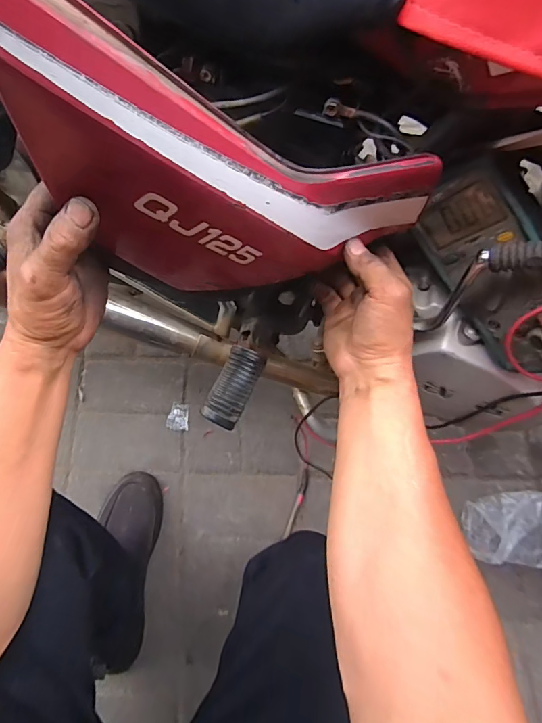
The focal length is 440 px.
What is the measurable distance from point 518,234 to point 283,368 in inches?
13.84

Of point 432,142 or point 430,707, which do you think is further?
point 432,142

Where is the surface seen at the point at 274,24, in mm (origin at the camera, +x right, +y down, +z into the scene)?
(3, -230, 273)

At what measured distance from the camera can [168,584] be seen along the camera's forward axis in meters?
0.740

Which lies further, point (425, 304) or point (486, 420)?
point (486, 420)

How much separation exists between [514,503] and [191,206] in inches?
30.55

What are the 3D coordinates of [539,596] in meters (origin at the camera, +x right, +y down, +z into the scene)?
(0.400, 0.345, 0.808)

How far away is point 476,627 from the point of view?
0.302m

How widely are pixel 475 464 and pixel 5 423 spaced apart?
31.43 inches

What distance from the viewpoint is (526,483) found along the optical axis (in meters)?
0.859

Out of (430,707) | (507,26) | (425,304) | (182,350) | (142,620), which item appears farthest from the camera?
(142,620)

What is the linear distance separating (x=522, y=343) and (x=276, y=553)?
1.252ft

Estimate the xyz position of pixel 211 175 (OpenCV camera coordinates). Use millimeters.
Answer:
(-35, -109, 243)

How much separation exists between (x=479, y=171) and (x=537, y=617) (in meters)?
0.724

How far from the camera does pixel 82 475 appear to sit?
30.34 inches

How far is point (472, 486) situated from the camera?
0.827 metres

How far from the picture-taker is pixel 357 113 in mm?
322

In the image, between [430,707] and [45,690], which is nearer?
[430,707]

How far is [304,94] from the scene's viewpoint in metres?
0.326

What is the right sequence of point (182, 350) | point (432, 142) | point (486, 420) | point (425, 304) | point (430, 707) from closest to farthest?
1. point (430, 707)
2. point (432, 142)
3. point (425, 304)
4. point (486, 420)
5. point (182, 350)

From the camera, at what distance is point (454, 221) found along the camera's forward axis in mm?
385

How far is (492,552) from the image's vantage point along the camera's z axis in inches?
31.04

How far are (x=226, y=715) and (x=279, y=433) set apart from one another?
416mm
